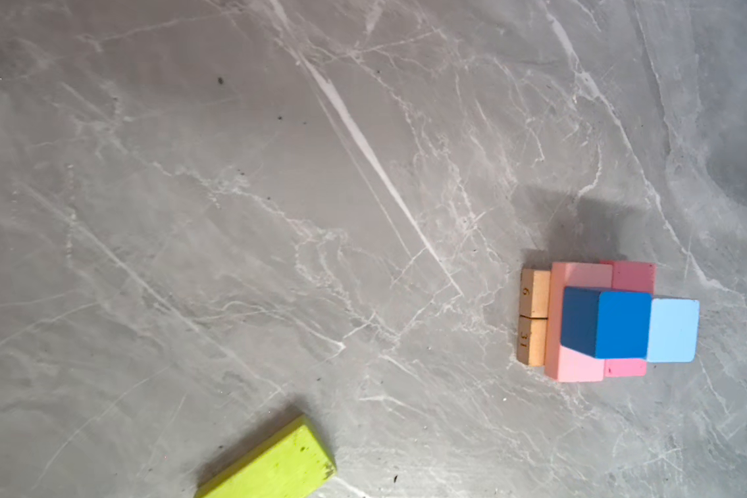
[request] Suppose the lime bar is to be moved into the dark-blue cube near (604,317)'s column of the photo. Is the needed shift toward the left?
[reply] No.
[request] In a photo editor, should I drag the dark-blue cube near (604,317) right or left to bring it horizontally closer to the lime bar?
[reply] Left.
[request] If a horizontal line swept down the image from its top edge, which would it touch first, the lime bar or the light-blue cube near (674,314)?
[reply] The light-blue cube.
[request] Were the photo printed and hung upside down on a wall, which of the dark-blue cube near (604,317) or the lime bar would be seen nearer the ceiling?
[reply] The lime bar.
